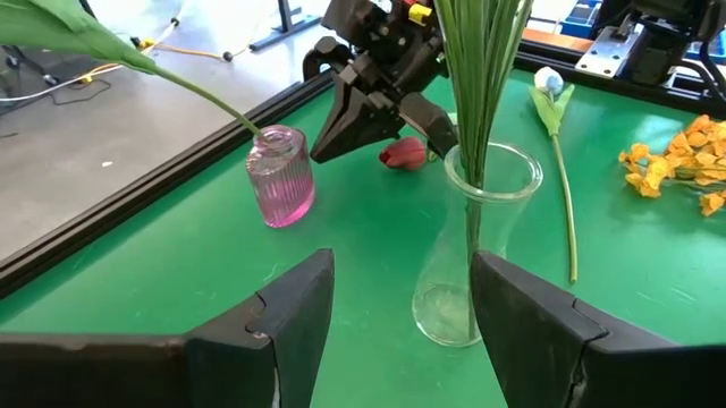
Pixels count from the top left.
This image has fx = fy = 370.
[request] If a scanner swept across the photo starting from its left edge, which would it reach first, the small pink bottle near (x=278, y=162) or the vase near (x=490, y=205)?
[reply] the small pink bottle
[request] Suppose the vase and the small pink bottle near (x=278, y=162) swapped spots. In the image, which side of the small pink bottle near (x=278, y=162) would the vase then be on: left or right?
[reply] left
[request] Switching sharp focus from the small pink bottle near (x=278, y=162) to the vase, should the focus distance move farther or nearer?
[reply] nearer
